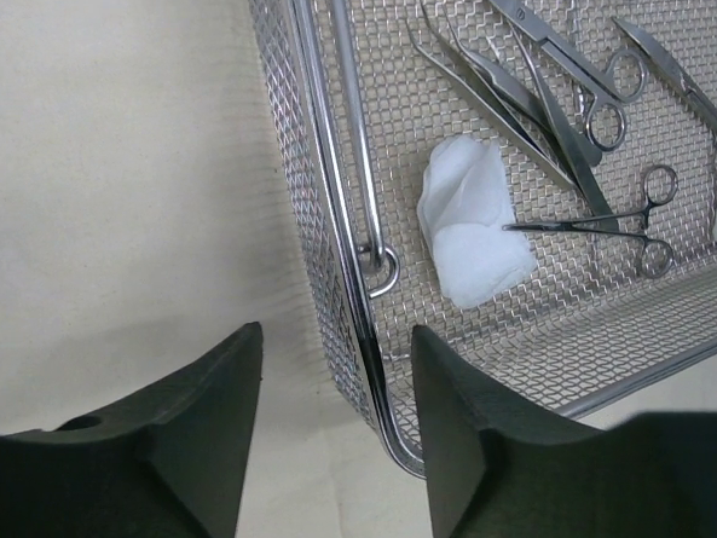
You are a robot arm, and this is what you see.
From the viewpoint of this photo, pixel x=371, y=226 is 20.8 centimetres away.
The Euclidean distance from pixel x=129, y=362 to pixel x=580, y=64 measures 25.4 centimetres.
Pixel x=68, y=266 and pixel x=520, y=329 differ in depth, and the closer of them is pixel x=68, y=266.
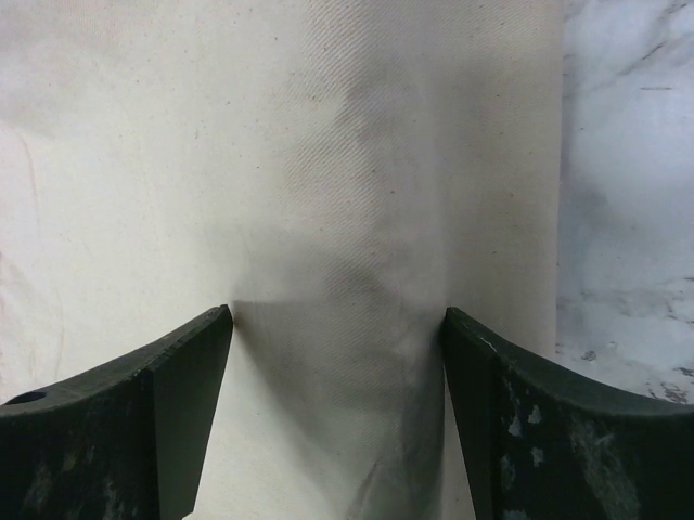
From the viewpoint of this photo, pixel x=343, y=145 is 11.3 centimetres away.
The Euclidean distance from pixel x=110, y=475 to pixel x=343, y=145 measures 8.9 centimetres.
Pixel x=39, y=462 and pixel x=545, y=272 differ in depth, and the closer of them is pixel x=39, y=462.
